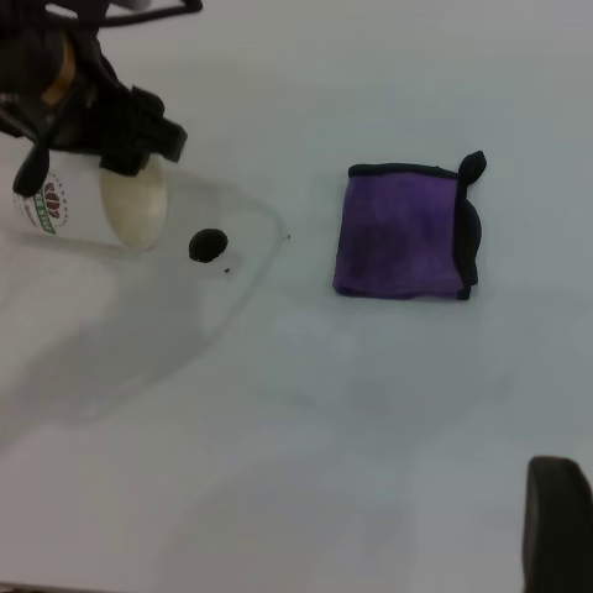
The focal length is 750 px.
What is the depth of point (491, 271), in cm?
57.5
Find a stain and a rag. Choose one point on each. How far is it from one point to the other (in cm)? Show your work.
Stain: at (208, 245), depth ≈ 61.0 cm
Rag: at (402, 232), depth ≈ 58.6 cm
Gap across the image ≈ 15.7 cm
Depth gap = 61.0 − 58.6 = 2.4 cm
Straight-line distance = √(gap across the image² + depth gap²) = √(15.7² + 2.4²) = 15.9 cm
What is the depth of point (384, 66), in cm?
70.4
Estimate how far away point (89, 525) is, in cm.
49.7
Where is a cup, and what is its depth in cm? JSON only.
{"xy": [87, 204], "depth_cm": 57.3}
